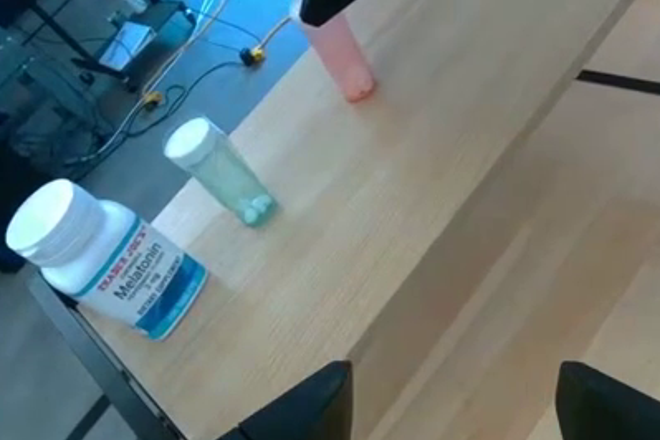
Q1. Suppose you drive the end effector forward by 56 cm. Would you still come up short of the pink-red bottle at (331, 38)?
Options: No | Yes
A1. No

Q2. For alignment with the pink-red bottle at (331, 38), how should the TCP move sideways and vertically in the tool frame?
Options: right by 5.2 cm, then down by 9.1 cm | left by 5.2 cm, then up by 9.1 cm | left by 5.2 cm, then down by 9.1 cm | right by 5.2 cm, then up by 9.1 cm
A2. left by 5.2 cm, then up by 9.1 cm

Q3. What's the forward offset of the white bottle at (105, 257) from the fingertips along the tool axis?
Options: 14.6 cm | 8.5 cm
A3. 14.6 cm

Q4. Tell me the sideways distance I'd have to cover to line up with the white bottle at (105, 257).
Options: left by 15.3 cm | right by 15.3 cm
A4. left by 15.3 cm

